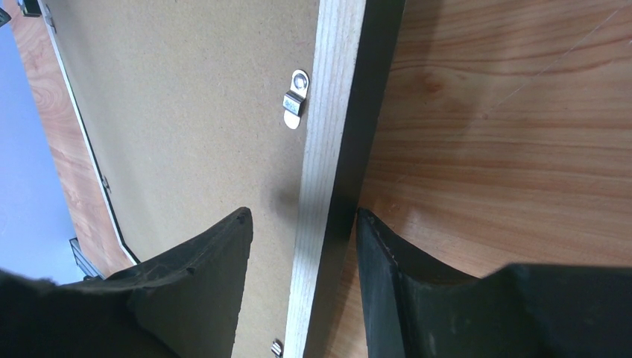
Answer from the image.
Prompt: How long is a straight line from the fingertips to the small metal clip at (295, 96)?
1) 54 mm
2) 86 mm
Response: 1) 54 mm

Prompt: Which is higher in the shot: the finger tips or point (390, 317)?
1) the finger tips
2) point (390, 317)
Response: 1) the finger tips

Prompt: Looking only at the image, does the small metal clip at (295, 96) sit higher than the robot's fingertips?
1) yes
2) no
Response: 1) yes

